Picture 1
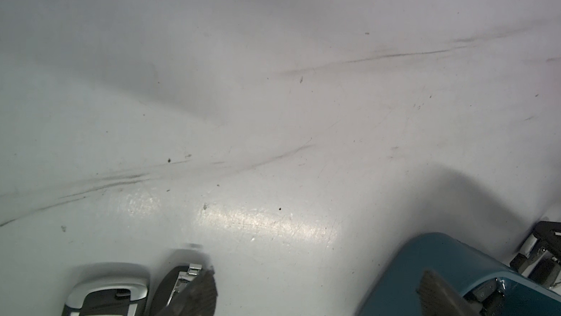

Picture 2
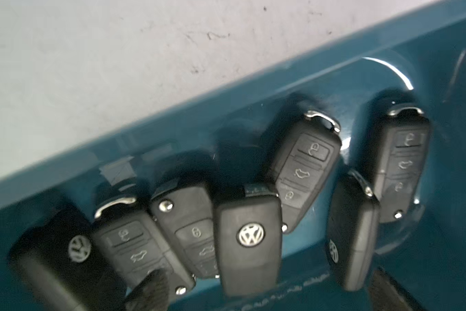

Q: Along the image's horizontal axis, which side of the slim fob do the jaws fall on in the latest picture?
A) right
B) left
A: A)
